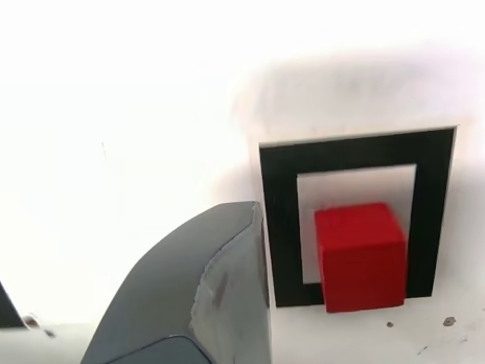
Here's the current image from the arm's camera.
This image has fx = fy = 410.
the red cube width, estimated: 1.6 in.
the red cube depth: 7.6 in.
